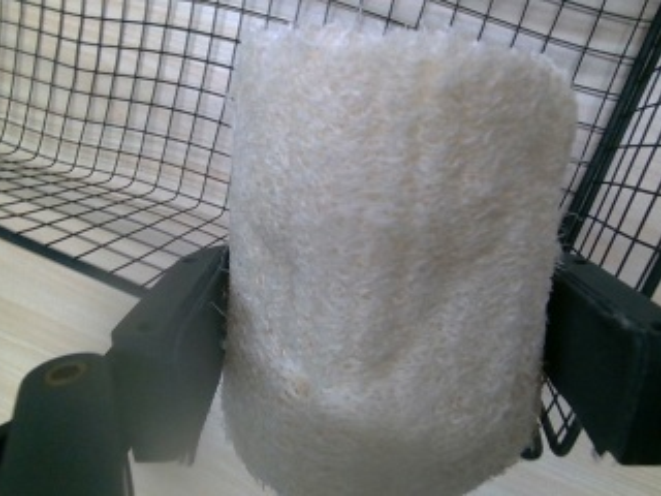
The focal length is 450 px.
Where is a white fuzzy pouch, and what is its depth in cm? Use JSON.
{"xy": [403, 129], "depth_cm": 6.1}
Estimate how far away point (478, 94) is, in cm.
6.1
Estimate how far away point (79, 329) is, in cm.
26.2
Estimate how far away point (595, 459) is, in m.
0.20
